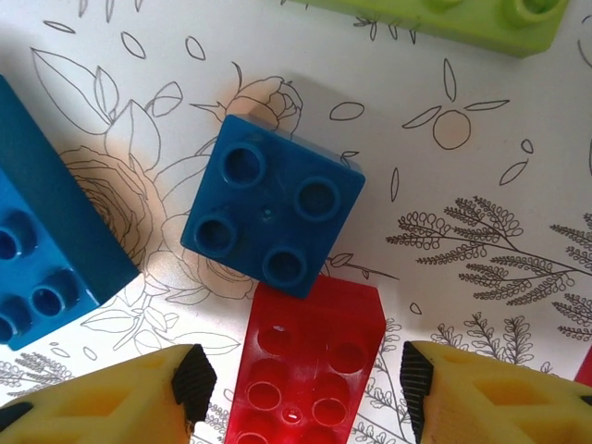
Input: is the red lego brick @ x=310, y=370 down or up from the blue oblong brick @ x=42, y=264 in the photo? one word answer
Output: down
Input: With the green brick @ x=444, y=17 as reference, answer right or left: where is the blue oblong brick @ x=42, y=264 in the image?
Output: left
Input: In the image, should the red lego brick @ x=310, y=370 move up or down to reach the green brick @ x=444, y=17?
Output: up
